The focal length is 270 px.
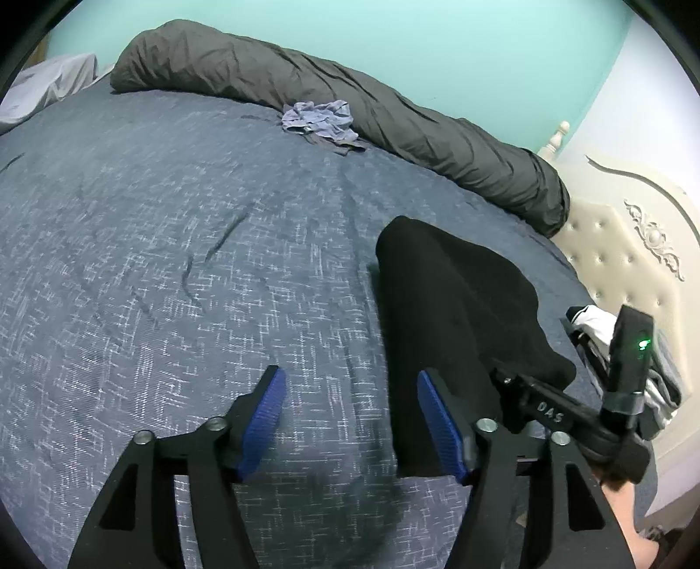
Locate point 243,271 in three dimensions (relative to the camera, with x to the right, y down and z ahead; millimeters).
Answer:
(-91, -20, 218)

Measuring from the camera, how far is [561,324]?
1.572 ft

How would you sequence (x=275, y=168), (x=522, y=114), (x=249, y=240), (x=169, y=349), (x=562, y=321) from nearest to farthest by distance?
1. (x=169, y=349)
2. (x=249, y=240)
3. (x=275, y=168)
4. (x=562, y=321)
5. (x=522, y=114)

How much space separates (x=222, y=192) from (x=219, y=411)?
246 mm

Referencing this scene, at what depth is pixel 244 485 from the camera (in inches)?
4.79

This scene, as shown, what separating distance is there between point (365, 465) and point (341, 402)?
5.0 cm

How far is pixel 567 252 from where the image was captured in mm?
816

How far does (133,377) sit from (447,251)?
0.881 ft

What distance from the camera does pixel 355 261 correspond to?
296mm

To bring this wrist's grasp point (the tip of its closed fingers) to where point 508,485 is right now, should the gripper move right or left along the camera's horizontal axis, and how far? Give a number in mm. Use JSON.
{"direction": "right", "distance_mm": 39}

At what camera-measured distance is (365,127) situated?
2.103 feet

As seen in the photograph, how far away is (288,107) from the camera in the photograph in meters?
0.554

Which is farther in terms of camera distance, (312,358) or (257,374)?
(312,358)

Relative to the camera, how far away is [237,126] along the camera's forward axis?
16.73 inches

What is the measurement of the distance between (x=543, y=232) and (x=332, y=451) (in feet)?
3.713

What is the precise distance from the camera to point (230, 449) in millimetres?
63

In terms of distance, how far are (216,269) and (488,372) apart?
23.8 cm

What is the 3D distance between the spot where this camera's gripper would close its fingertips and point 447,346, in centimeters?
7.9

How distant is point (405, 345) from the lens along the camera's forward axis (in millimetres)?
190

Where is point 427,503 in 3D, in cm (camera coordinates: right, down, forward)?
(5.9, 15.9, 15.2)

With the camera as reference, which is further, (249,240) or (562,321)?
(562,321)

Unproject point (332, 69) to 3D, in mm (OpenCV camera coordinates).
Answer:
(-55, -712, 623)

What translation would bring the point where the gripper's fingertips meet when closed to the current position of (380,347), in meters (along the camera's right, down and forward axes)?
(0.028, 0.011, 0.101)

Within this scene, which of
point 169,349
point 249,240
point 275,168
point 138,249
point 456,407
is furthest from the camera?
point 275,168

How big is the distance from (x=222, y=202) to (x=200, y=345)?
6.94 inches

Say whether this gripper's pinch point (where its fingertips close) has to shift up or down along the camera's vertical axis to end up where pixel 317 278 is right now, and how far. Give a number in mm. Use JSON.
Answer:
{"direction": "up", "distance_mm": 50}
